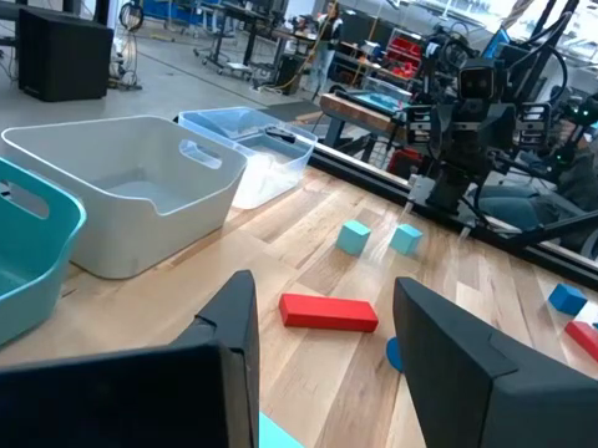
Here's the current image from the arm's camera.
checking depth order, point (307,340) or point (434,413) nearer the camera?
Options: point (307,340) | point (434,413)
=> point (434,413)
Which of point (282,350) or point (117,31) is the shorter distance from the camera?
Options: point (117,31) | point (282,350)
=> point (282,350)
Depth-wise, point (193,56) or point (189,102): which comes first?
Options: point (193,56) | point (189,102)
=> point (189,102)
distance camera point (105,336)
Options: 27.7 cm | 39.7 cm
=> 27.7 cm
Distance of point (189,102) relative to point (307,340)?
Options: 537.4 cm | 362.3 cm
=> 362.3 cm
